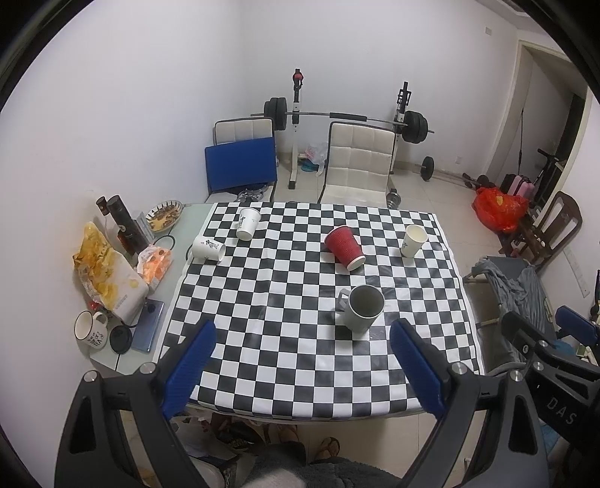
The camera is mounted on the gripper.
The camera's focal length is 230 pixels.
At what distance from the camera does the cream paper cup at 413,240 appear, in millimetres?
623 mm

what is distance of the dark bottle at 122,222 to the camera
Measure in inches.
20.7 in

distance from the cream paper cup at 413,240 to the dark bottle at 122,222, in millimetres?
867 mm

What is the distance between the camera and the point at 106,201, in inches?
19.3 in

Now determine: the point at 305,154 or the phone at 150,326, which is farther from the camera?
the point at 305,154

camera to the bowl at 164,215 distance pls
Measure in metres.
0.794 m

